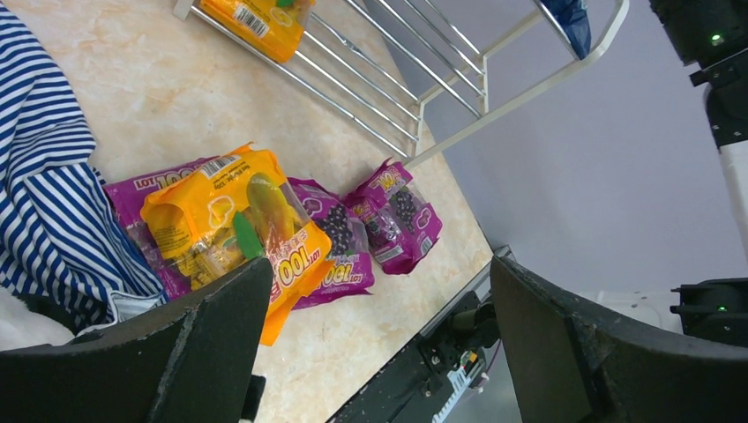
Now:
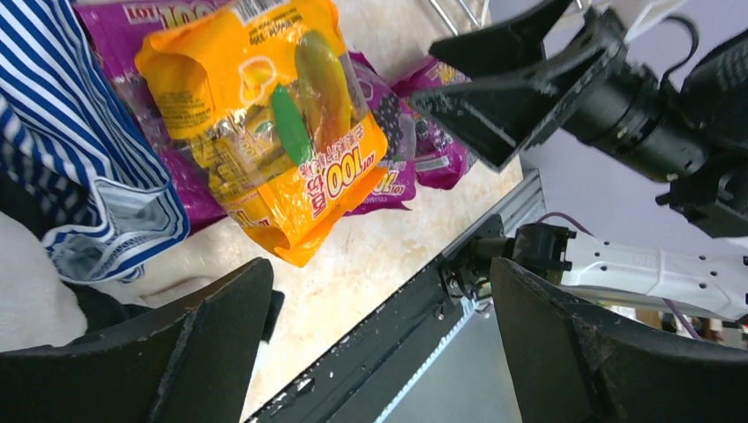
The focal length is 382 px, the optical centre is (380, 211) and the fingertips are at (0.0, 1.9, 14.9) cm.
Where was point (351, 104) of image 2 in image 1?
[297, 216]
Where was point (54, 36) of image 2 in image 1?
[89, 206]
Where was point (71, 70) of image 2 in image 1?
[99, 226]
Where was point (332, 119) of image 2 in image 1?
[277, 228]
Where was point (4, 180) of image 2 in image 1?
[52, 303]
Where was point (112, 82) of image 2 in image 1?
[125, 229]
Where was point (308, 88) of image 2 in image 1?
[258, 210]
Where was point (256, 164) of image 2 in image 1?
[225, 269]
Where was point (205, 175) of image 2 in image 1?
[188, 281]
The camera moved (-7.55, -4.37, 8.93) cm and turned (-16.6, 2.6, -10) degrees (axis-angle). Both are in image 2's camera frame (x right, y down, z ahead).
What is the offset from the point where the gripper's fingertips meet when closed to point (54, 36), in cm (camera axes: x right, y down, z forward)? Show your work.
Match in image 1: (89, 206)
Lens distortion: small
Without the rotation = (89, 206) rotated by (16.6, -2.6, 10) degrees = (55, 30)
Shift in y = 30 − 36 = -6 px, too small to triangulate
Depth by eye ≈ 22.1 cm
Right of the camera ≈ -19.1 cm
Down from the camera ≈ -10.3 cm
Offset = (right, down, depth) − fingertips = (-19.1, -10.3, 22.1) − (0.0, 1.9, 14.9) = (-19.1, -12.2, 7.2) cm
Would closing now pinch that exact spot? no
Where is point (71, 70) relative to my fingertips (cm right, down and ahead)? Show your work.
Match in image 1: (99, 226)
Lens distortion: small, but the point shifts too little to triangulate reliably
Depth by eye ≈ 22.7 cm
Right of the camera ≈ -18.6 cm
Down from the camera ≈ -8.5 cm
Offset = (right, down, depth) − fingertips = (-18.6, -8.5, 22.7) − (0.0, 1.9, 14.9) = (-18.6, -10.4, 7.8) cm
Would closing now pinch that exact spot? no
